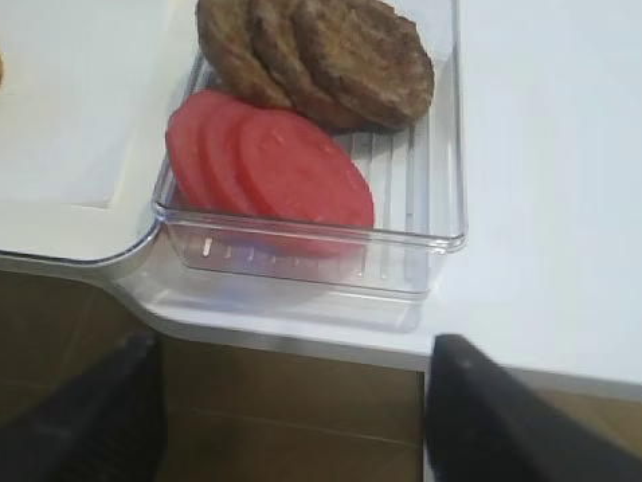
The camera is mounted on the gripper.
Question: How far away does the point at 259,3 sit from the point where this was shot in metres? No need to be exact. Leave out the unit.
Answer: 0.34

Question: How far away does the point at 230,459 sit from the point where this was shot in metres? No need to be exact. Leave out the unit.
Answer: 1.06

Question: How far away does the point at 629,196 sit from the point where this was shot in metres? No need to be exact. Leave out the unit.
Answer: 0.35

Question: How far away does the point at 212,59 sit from the point where this was shot in metres? No need to be exact. Leave out the unit.
Answer: 0.32

Question: How far away does the point at 97,437 sit from the point where this was shot in metres? No need to be exact. Leave out the unit.
Answer: 0.09

Question: How far away does the point at 638,375 sit from the point where this was shot in metres? No need to be exact. Leave out the unit.
Answer: 0.30

Question: What's the camera depth reading for the point at 427,204 in metres? No need to be exact. Leave out the unit.
Answer: 0.34

